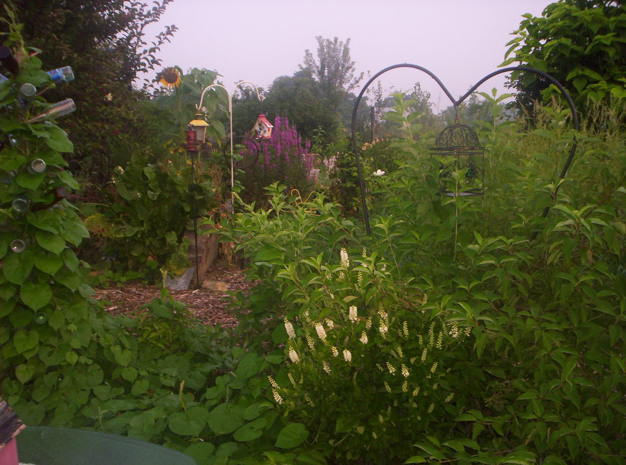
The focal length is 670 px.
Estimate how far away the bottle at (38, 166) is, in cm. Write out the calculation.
Edges: (28, 166), (46, 166)
True size ≈ 9.0 cm
Size in pixels = 46 − 28 = 18 px
Depth = focal length × true size ÷ size in pixels = 670 × 9.0 ÷ 18 = 335.0 cm
